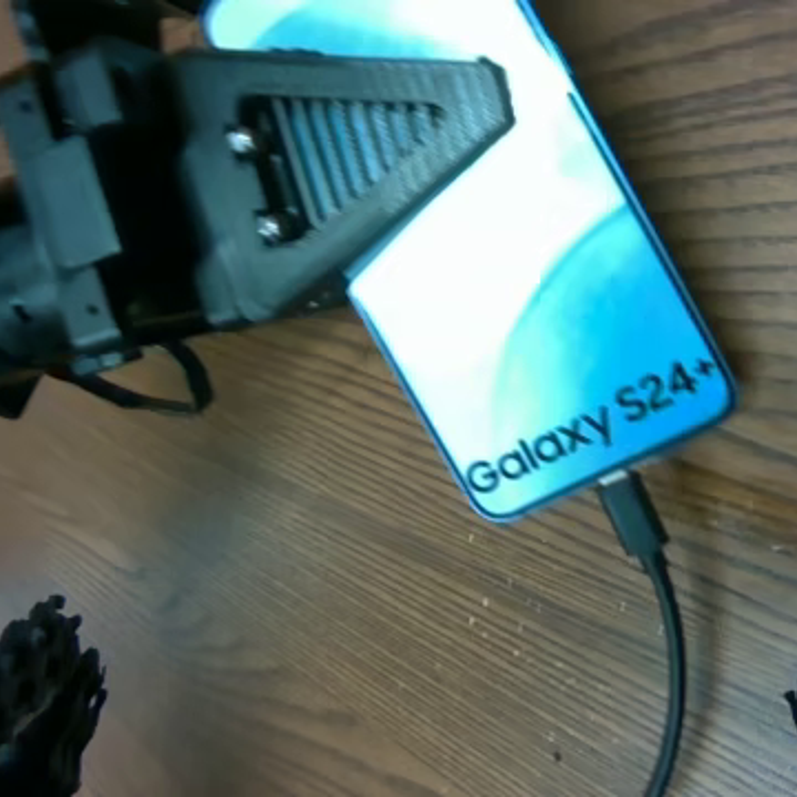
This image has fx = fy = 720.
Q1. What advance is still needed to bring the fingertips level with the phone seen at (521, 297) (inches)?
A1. 4.1 inches ahead.

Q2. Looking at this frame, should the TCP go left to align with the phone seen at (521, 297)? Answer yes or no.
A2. no

